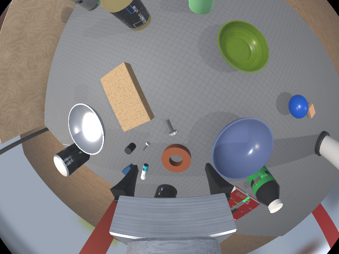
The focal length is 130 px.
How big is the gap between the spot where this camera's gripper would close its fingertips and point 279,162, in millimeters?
337

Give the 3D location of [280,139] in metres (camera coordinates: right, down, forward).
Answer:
(0.291, 0.034, 0.239)

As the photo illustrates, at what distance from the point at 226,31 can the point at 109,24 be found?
0.276 meters

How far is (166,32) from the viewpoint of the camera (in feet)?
0.703

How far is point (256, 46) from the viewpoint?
0.582 ft

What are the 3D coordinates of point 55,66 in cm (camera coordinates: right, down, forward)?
(-40.1, -21.5, 27.7)

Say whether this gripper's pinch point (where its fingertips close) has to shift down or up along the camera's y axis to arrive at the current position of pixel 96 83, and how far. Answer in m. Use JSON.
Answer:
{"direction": "up", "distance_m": 0.164}

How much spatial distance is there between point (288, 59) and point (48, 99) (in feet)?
2.569

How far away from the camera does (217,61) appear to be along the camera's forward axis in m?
0.218

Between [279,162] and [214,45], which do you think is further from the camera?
[279,162]

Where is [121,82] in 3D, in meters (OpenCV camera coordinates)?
(-0.097, -0.092, 0.233)

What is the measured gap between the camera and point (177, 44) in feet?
0.723

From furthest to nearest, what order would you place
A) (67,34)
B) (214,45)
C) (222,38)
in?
(67,34), (214,45), (222,38)

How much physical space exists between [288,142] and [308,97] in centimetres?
14.2

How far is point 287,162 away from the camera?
0.252 m

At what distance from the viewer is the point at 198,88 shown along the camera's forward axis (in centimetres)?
24.3

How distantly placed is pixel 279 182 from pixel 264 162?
0.197 metres

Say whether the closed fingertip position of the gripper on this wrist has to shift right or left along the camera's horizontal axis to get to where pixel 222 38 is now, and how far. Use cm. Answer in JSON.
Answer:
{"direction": "right", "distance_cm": 9.9}

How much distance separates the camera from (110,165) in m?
0.346

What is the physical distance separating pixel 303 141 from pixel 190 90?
0.382m

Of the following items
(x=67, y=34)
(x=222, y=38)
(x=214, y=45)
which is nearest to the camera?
(x=222, y=38)

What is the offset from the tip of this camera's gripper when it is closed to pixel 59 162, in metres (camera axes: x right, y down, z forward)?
(-0.304, 0.046, 0.088)

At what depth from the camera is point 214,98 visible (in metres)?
0.243

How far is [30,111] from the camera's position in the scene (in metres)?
0.273

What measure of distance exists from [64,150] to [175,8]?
18.32 inches

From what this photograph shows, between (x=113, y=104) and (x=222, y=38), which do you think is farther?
(x=113, y=104)
